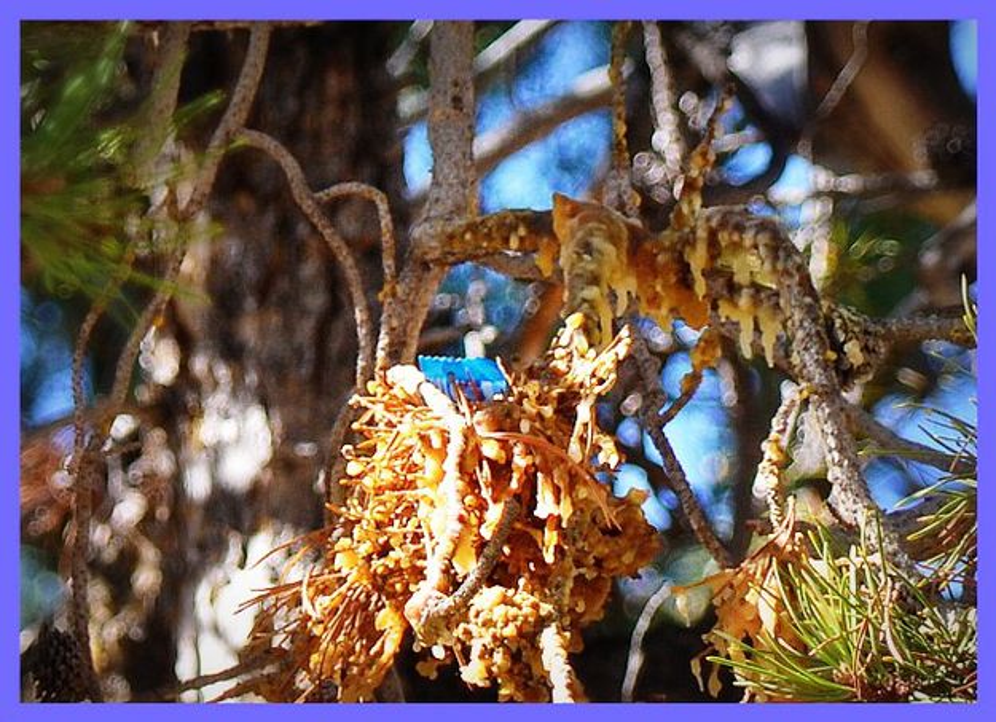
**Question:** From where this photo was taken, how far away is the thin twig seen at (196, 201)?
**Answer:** 29.4 in.

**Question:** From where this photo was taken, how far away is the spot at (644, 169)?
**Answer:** 33.2 in.

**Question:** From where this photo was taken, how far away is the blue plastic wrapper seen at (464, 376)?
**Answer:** 26.1 in.

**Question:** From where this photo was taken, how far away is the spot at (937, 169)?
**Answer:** 31.6 in.

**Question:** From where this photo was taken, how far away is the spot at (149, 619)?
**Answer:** 31.3 in.

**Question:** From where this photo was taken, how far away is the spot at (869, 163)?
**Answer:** 32.9 in.

